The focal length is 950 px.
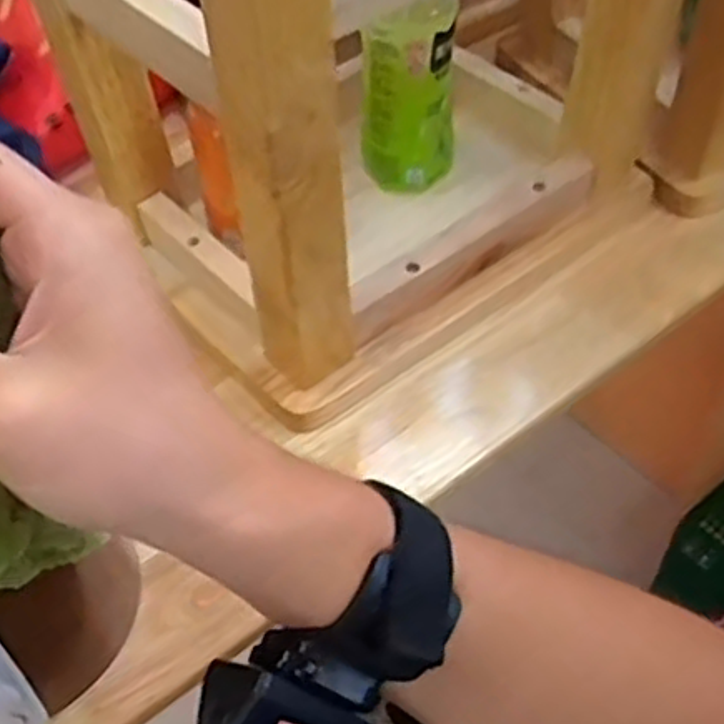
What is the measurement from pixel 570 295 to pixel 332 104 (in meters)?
0.249

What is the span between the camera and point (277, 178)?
17.50 inches

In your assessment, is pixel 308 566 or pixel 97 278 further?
pixel 308 566

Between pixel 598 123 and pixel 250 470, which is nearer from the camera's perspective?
pixel 250 470

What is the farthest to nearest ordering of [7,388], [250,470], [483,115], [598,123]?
1. [483,115]
2. [598,123]
3. [250,470]
4. [7,388]

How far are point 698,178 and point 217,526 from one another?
507 millimetres

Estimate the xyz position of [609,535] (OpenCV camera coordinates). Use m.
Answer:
(0.359, 0.255, 1.381)

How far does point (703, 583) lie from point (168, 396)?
922mm

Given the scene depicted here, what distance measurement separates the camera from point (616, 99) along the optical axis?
63.5 centimetres

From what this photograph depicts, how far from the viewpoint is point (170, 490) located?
266 mm

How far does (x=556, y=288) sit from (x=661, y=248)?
8.8cm

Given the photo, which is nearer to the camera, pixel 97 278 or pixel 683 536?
pixel 97 278

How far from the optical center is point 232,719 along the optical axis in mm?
296

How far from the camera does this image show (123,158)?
0.608m

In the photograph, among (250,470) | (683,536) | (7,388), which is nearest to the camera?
(7,388)

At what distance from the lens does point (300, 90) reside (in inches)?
16.59

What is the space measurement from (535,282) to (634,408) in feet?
2.265

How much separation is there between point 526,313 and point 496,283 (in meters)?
0.027

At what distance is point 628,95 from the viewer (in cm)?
64.0

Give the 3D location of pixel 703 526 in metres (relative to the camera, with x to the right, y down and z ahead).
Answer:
(0.373, 0.184, 1.049)

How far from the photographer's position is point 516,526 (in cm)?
138.7

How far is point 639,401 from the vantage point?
1.238m

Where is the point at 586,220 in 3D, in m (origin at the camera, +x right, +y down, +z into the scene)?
(0.148, -0.091, 0.650)
